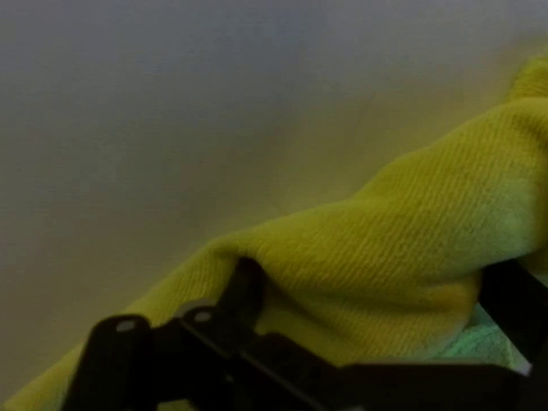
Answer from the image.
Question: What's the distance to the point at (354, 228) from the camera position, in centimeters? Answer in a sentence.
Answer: The range from the camera to the point at (354, 228) is 12.3 centimeters.

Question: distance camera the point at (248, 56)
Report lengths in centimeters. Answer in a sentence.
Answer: From the viewpoint of this photo, the point at (248, 56) is 14.1 centimeters away.

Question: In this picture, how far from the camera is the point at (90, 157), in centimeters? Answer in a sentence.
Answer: The point at (90, 157) appears at a camera distance of 15.4 centimeters.

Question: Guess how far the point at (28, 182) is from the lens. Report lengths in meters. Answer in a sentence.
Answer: In this image, the depth of the point at (28, 182) is roughly 0.158 meters.

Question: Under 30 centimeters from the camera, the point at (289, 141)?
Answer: Yes.

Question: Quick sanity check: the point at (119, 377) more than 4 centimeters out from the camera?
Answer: Yes.

